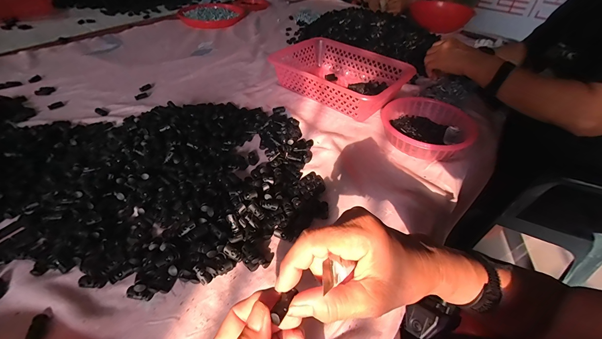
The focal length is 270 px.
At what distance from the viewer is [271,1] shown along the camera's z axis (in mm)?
1245

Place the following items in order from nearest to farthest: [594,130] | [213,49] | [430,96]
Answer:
[594,130]
[430,96]
[213,49]

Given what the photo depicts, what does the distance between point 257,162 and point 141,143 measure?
192 millimetres

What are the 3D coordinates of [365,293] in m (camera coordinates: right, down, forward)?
(0.046, 0.088, 0.196)

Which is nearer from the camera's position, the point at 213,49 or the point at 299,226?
the point at 299,226

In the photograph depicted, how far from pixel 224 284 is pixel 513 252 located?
1042 mm

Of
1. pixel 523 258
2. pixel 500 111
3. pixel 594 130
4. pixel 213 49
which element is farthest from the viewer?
pixel 523 258

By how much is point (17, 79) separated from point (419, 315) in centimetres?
96.7

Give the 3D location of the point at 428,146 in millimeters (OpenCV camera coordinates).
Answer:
(215, -40, 465)

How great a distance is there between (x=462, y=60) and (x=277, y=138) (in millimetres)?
458

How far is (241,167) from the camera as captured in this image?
1.575 ft

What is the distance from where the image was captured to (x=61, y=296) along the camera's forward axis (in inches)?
12.37

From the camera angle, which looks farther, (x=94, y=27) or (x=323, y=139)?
(x=94, y=27)

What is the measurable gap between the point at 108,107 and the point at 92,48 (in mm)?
339

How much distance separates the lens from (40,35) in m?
0.848

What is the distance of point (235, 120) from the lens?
55.7 centimetres

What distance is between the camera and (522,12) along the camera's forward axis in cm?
161.7

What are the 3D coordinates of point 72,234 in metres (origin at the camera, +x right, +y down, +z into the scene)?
(-0.301, 0.086, 0.361)

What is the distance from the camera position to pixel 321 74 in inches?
29.34

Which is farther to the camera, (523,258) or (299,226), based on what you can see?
(523,258)

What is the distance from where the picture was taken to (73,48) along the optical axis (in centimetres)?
77.8

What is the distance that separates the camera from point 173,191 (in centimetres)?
41.9

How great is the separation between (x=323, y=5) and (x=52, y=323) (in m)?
1.344
